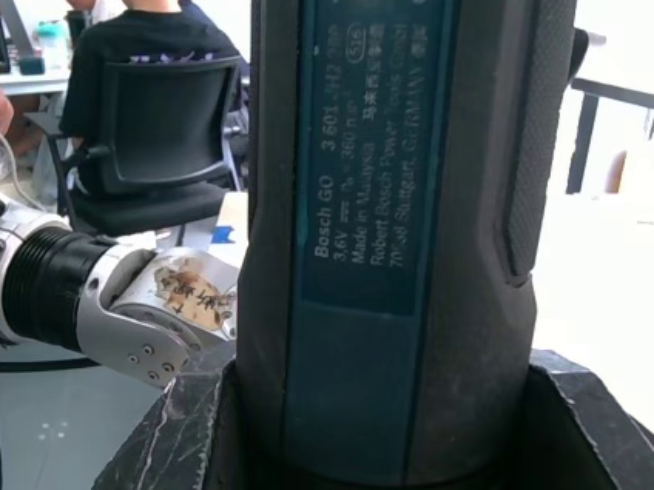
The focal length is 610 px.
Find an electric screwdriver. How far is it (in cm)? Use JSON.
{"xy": [415, 40], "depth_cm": 5.8}
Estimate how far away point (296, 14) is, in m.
0.061
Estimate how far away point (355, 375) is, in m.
0.068
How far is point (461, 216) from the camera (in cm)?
6.1
